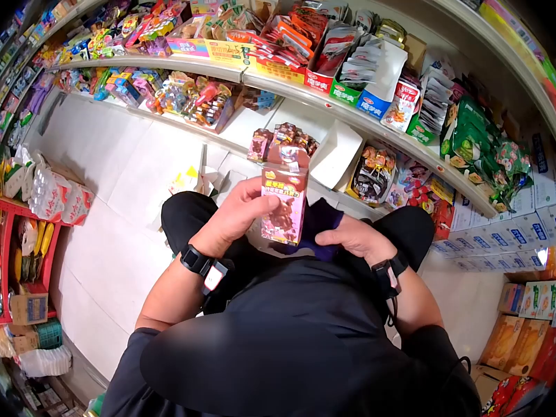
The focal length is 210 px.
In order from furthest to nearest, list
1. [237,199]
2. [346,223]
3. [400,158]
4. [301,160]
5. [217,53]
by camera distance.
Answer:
[400,158]
[217,53]
[346,223]
[237,199]
[301,160]

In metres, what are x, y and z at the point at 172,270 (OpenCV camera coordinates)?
(-0.174, 0.103, 0.314)

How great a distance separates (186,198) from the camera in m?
0.468

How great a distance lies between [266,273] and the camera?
0.435 metres

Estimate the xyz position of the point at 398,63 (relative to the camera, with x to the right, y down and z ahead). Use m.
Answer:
(0.317, -0.381, 0.397)

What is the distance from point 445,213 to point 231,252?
83.6 centimetres

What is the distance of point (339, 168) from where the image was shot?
2.561ft

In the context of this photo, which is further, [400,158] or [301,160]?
[400,158]

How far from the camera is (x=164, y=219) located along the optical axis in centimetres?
46.5

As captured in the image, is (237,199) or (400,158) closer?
(237,199)

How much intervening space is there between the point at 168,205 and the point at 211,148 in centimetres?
67.1

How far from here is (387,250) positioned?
34.8cm

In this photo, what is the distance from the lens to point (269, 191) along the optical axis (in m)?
0.299

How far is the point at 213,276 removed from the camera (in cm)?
31.2

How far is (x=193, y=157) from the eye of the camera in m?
0.982

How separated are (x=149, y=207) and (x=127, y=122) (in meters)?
0.741

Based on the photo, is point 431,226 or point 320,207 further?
point 431,226

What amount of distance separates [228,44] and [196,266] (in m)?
0.528

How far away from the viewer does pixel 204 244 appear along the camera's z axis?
322 mm

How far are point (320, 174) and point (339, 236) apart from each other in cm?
51.0

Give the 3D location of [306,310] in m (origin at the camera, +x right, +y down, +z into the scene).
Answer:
(0.040, 0.142, 0.272)

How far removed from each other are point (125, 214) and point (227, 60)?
938mm

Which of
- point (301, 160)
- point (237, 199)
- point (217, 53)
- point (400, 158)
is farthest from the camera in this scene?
point (400, 158)
